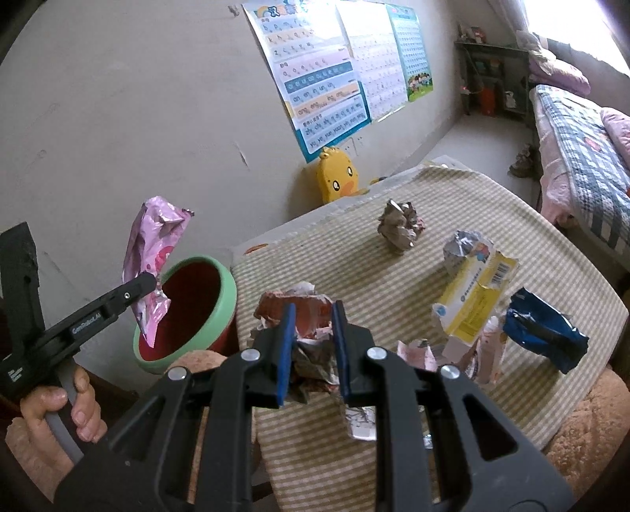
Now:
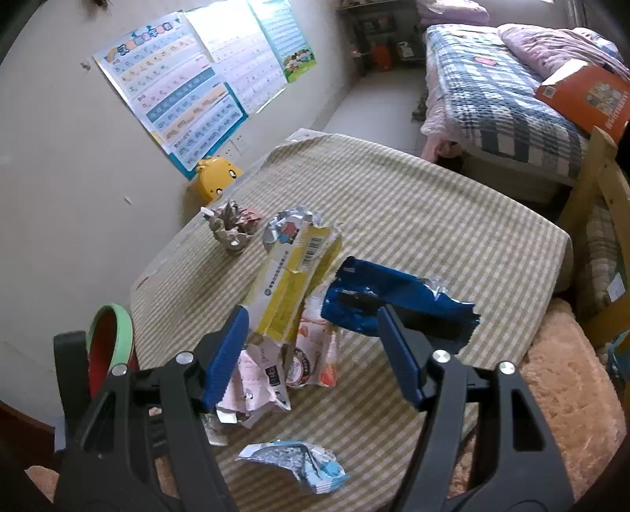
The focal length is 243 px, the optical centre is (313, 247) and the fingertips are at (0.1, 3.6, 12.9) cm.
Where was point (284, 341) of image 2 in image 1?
[473, 343]
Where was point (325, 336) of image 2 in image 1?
[496, 345]
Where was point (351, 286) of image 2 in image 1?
[520, 309]
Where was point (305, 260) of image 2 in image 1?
[494, 280]
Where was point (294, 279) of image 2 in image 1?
[484, 293]
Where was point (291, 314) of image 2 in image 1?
[483, 321]
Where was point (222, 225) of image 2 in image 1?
[404, 223]
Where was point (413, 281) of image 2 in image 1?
[558, 315]
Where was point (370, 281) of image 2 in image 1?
[533, 309]
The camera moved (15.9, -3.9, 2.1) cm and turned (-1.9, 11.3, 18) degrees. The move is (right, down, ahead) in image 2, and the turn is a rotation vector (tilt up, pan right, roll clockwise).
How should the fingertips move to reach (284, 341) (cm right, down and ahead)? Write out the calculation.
Match in image 1: (473, 343)
Lens distortion: too large to triangulate
Estimated depth ≈ 19.3 cm
Right of the camera ≈ -2.4 cm
Down from the camera ≈ 7.9 cm
Offset = (right, down, depth) - fingertips = (-2.4, 7.9, 19.3) - (0.1, 3.6, 12.9) = (-2.5, 4.3, 6.4) cm
Would closing now pinch that exact spot? no
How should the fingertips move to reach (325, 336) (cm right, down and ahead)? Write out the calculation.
Match in image 1: (496, 345)
Lens distortion: too large to triangulate
Estimated depth ≈ 19.3 cm
Right of the camera ≈ 1.0 cm
Down from the camera ≈ 7.4 cm
Offset = (right, down, depth) - fingertips = (1.0, 7.4, 19.3) - (0.1, 3.6, 12.9) = (0.9, 3.8, 6.4) cm
Would closing now pinch that exact spot? no
